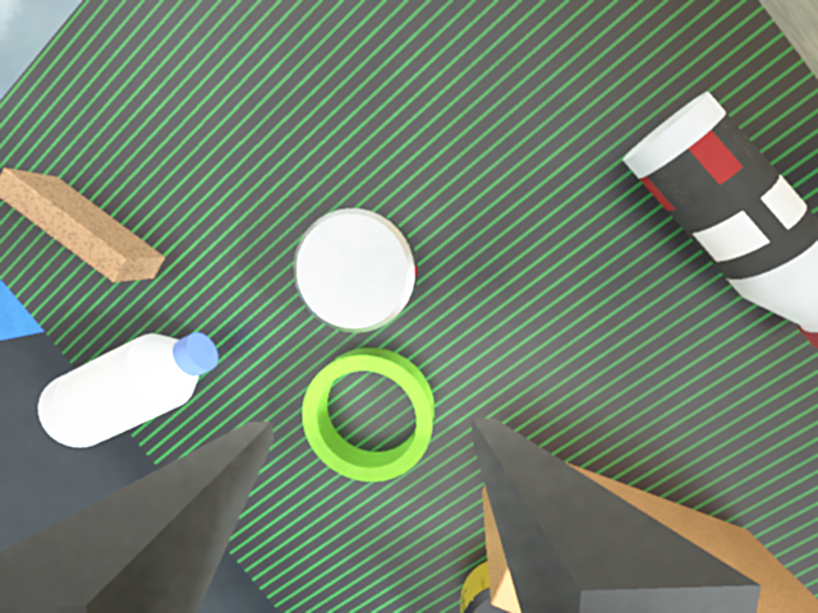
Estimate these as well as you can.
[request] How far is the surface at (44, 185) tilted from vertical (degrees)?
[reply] 0°.
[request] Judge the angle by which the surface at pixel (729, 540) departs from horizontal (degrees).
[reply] 90°.
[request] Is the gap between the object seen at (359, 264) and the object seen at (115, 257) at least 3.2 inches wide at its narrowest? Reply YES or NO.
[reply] YES.
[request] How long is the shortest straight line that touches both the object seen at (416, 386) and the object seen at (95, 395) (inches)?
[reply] 2.9 inches.
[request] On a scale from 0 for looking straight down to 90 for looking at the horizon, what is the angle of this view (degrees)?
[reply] 11°.
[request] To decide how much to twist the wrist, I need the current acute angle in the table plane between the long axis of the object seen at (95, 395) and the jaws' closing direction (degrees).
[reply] 25°.
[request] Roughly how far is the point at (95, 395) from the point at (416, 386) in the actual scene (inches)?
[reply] 8.9 inches.
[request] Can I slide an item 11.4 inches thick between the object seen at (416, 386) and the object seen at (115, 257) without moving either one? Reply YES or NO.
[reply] NO.
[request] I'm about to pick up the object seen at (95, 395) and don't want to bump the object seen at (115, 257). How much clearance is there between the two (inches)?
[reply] 1.7 inches.
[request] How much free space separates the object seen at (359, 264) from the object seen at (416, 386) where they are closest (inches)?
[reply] 0.7 inches.
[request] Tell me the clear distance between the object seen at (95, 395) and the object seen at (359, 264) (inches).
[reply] 3.5 inches.
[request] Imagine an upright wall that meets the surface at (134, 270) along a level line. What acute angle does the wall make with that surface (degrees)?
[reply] 0°.
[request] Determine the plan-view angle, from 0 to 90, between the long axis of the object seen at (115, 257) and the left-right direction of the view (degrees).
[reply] 36°.
